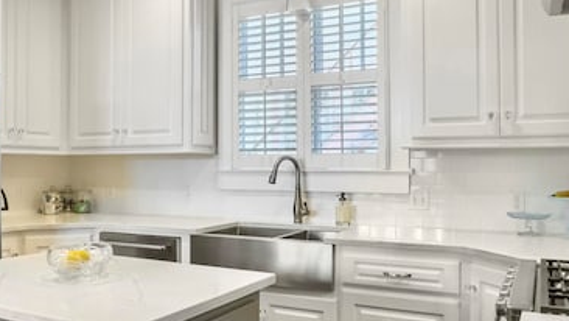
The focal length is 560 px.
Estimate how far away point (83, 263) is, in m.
1.72
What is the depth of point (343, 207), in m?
3.19
